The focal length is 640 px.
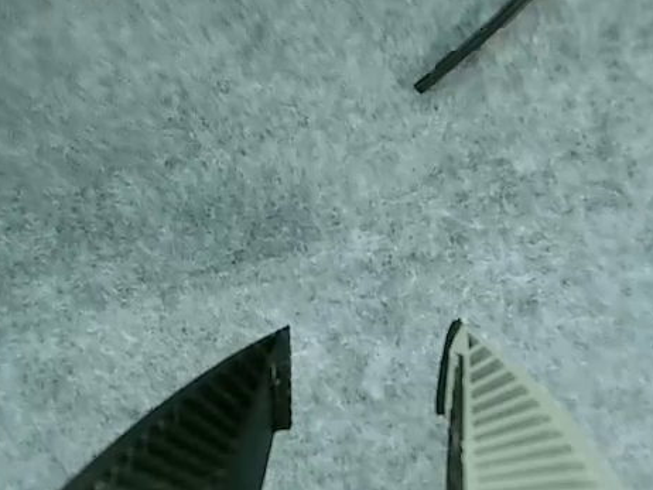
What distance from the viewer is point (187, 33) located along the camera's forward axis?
0.16 meters

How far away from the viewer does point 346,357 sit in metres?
0.18

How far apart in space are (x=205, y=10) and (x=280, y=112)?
0.03 meters

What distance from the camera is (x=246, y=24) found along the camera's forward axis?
6.28 inches

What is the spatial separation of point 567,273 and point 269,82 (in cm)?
8.9

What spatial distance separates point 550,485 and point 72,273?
14.5 cm

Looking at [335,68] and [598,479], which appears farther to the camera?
[335,68]

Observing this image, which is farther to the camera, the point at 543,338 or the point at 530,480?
the point at 543,338

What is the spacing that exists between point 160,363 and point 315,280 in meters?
0.05

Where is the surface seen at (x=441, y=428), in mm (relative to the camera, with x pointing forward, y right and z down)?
(175, 32, 51)

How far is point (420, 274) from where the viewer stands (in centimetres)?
16.7

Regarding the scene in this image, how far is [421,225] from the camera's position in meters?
0.16

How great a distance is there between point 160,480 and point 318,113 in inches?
3.97

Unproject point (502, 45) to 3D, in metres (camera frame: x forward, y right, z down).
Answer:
(0.151, 0.041, -0.047)

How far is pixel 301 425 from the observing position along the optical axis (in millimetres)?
183

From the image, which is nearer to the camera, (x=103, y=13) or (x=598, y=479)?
(x=598, y=479)

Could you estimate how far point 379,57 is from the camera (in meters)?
0.16

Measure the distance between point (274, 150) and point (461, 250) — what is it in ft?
0.18

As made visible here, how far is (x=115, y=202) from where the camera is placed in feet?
0.58

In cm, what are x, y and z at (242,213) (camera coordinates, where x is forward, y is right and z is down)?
(17.1, -2.3, -0.8)

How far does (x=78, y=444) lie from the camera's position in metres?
0.20
